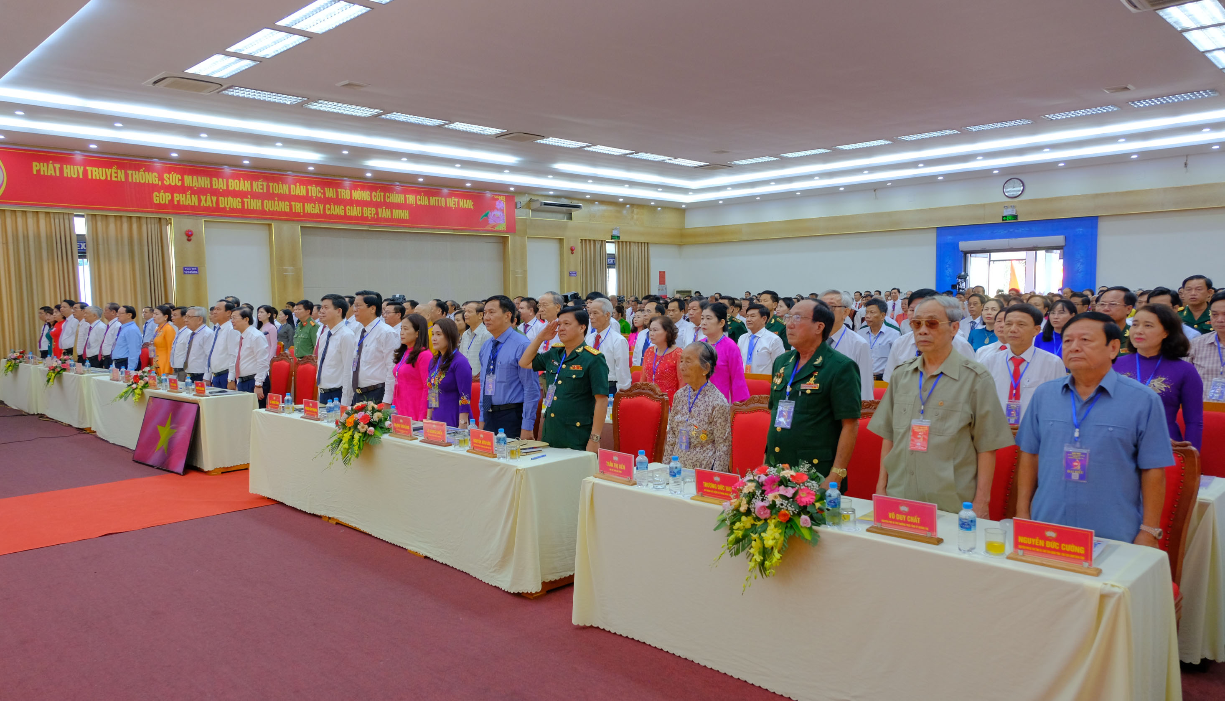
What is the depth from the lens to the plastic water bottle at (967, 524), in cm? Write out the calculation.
Edge pixels: (968, 501), (967, 552)
True span across the line of sight ≈ 15.7 cm
Apparent span = √((968 - 967)² + (552 - 501)²) = 51 px
Focal length ≈ 730 px
Depth = focal length · true span / apparent span = 730 · 15.7 / 51 = 224.7 cm
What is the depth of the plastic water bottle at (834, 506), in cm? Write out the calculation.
Edge pixels: (832, 481), (833, 525)
True span across the line of sight ≈ 14.9 cm
Apparent span = √((833 - 832)² + (525 - 481)²) = 44 px
Depth = focal length · true span / apparent span = 730 · 14.9 / 44 = 247.2 cm
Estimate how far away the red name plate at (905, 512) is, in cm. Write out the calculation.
Edge pixels: (873, 509), (936, 520)
True span across the line of sight ≈ 20.5 cm
Apparent span = √((936 - 873)² + (520 - 509)²) = 64 px
Depth = focal length · true span / apparent span = 730 · 20.5 / 64 = 233.8 cm
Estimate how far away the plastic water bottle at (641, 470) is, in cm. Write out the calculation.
Edge pixels: (641, 449), (642, 487)
True span across the line of sight ≈ 16.0 cm
Apparent span = √((642 - 641)² + (487 - 449)²) = 38 px
Depth = focal length · true span / apparent span = 730 · 16.0 / 38 = 307.4 cm
